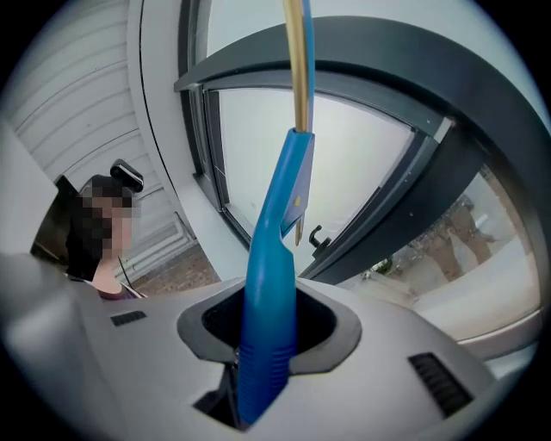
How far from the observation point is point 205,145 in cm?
58.6

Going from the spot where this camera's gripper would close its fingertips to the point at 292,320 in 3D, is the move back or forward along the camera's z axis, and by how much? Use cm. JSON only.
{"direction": "back", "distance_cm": 3.6}

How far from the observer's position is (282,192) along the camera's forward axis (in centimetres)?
9.6

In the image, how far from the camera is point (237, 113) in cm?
46.1

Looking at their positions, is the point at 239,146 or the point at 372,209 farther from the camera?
the point at 239,146

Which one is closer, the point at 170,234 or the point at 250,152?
the point at 250,152

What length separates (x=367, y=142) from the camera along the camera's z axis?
0.216 metres

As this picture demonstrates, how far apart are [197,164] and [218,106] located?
970mm

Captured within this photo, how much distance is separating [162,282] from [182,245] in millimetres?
685

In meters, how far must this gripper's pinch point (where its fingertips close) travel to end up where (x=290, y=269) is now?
0.034

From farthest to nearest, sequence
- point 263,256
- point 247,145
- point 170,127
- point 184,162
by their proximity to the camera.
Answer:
point 184,162 > point 170,127 > point 247,145 > point 263,256

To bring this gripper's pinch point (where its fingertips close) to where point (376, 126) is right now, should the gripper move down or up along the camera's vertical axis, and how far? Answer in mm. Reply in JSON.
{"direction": "up", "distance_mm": 234}

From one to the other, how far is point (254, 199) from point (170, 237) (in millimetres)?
1645

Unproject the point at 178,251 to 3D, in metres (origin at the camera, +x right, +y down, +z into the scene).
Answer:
(-1.501, 0.514, 1.725)

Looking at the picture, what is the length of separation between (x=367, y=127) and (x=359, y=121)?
2.2cm

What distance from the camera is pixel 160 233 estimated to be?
66.40 inches

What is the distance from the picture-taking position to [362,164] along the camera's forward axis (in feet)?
0.811

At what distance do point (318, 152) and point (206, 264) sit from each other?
2071 mm

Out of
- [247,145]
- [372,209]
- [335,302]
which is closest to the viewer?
[335,302]

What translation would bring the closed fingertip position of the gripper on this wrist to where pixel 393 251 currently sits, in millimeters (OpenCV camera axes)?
(246, 15, 98)

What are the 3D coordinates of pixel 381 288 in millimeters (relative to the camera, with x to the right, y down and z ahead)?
(652, 427, 602)

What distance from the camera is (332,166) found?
30.6cm

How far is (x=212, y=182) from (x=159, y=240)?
189.1cm

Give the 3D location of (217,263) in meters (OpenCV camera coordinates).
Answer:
(-0.372, 0.297, 0.775)

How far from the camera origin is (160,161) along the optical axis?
40.48 inches

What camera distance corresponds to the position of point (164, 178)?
46.32 inches
